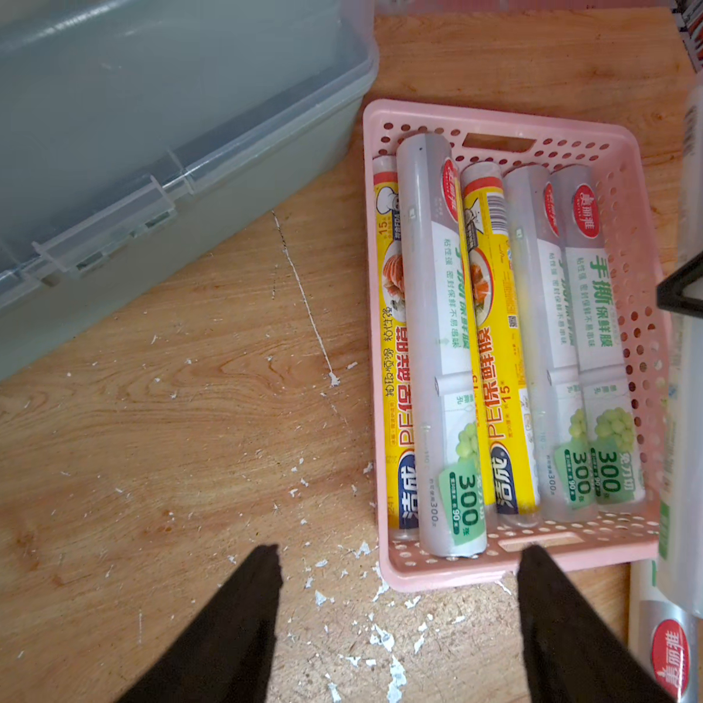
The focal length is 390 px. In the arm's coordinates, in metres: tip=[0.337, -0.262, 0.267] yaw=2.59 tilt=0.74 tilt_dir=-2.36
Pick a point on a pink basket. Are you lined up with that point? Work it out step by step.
Pink basket: pixel (616, 538)
Spot straight below the gripper: (329, 480)
Error right in the picture ≈ 0.206 m
Error up in the picture ≈ -0.035 m
Picture right, in the arm's axes = (cos(yaw), sin(yaw)) = (cos(2.59), sin(2.59)) = (-0.852, 0.524)
Picture up, in the arm's axes = (-sin(yaw), cos(yaw)) = (-0.524, -0.852)
Move = error right * picture right + error up * picture up = 0.206 * (-0.852, 0.524) + (-0.035) * (-0.524, -0.852) = (-0.157, 0.138) m
New position = tip + move = (0.337, -0.262) + (-0.157, 0.138) = (0.180, -0.124) m
Distance to move = sqrt((-0.157)^2 + 0.138^2) = 0.209 m
Lined up (within 0.02 m)? 0.209 >= 0.02, so no
